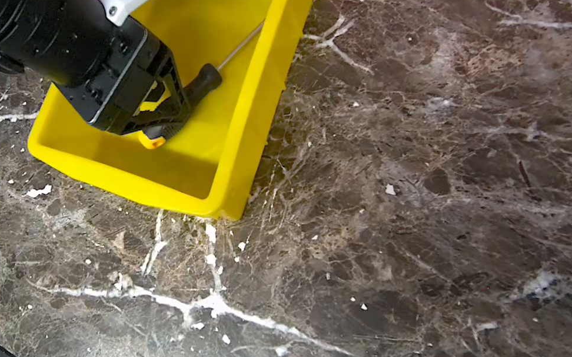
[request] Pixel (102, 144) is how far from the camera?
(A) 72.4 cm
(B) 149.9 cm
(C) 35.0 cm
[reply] (C) 35.0 cm
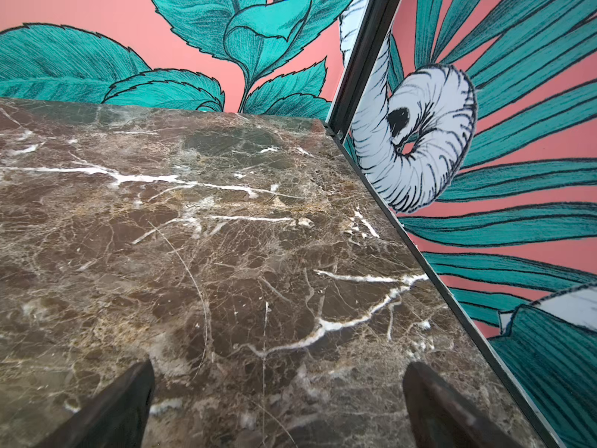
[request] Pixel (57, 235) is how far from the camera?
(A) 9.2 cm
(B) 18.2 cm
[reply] (B) 18.2 cm
